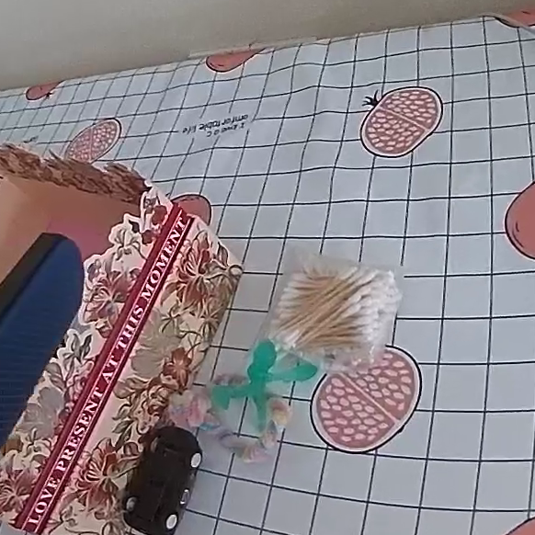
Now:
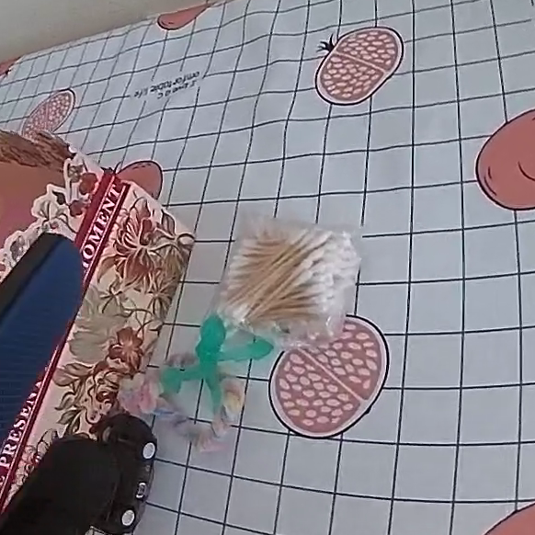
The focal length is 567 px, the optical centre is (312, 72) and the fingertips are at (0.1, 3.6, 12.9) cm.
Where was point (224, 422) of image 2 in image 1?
[273, 436]
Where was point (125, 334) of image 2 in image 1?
[178, 353]
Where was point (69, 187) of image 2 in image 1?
[143, 218]
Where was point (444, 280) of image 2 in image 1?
[473, 318]
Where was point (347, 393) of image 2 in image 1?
[382, 414]
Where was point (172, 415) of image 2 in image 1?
[218, 428]
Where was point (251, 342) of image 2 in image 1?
[297, 365]
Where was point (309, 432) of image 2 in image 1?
[346, 447]
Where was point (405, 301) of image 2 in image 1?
[438, 335]
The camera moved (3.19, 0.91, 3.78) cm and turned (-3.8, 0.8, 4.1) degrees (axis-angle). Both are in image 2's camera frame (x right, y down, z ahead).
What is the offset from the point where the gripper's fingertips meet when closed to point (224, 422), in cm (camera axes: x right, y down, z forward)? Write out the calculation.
Same point in image 1: (273, 436)
Lens distortion: too large to triangulate
Estimated depth ≈ 26.8 cm
Right of the camera ≈ -4.9 cm
Down from the camera ≈ 19.4 cm
Offset = (right, down, depth) - fingertips = (-4.9, 19.4, 26.8) - (0.1, 3.6, 12.9) = (-5.0, 15.8, 13.9) cm
Between the fingers? no
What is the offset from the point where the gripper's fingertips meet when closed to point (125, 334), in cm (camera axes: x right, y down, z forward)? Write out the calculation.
Same point in image 1: (178, 353)
Lens distortion: too large to triangulate
Estimated depth ≈ 29.3 cm
Right of the camera ≈ -11.0 cm
Down from the camera ≈ 15.3 cm
Offset = (right, down, depth) - fingertips = (-11.0, 15.3, 29.3) - (0.1, 3.6, 12.9) = (-11.1, 11.7, 16.4) cm
Between the fingers? no
